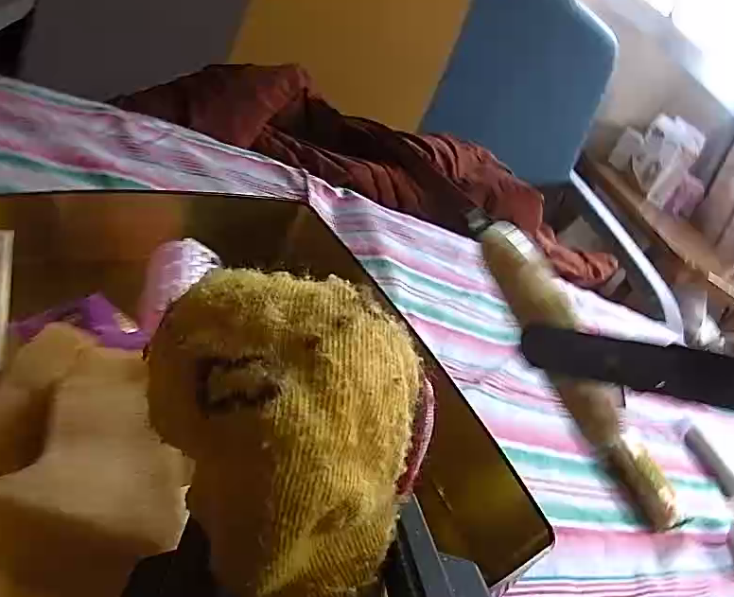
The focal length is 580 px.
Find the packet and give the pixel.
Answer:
[593,412]

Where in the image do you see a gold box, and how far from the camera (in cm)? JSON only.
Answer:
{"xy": [469, 450], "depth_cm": 30.2}

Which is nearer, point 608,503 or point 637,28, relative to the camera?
point 608,503

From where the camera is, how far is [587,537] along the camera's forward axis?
1.161 feet

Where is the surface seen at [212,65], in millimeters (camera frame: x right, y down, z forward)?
(-188, -299, 679)

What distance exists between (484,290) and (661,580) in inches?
12.24

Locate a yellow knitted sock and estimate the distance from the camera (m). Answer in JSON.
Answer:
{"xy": [299, 450], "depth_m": 0.074}

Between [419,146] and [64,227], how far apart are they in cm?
53.1

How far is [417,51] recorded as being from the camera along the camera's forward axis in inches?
40.89

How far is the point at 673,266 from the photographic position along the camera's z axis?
1.16 meters

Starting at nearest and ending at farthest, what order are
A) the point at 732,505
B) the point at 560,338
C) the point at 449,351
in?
the point at 560,338, the point at 449,351, the point at 732,505

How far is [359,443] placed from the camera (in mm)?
82

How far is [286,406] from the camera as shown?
7.5 cm

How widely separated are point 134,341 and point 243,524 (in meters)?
0.22

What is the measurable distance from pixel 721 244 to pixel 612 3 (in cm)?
80.7

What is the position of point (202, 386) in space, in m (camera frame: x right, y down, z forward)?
(-0.022, 0.012, 0.076)

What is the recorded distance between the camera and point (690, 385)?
18.9 centimetres

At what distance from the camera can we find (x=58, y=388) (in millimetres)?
165

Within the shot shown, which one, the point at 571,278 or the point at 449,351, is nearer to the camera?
the point at 449,351

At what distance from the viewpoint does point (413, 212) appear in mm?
712
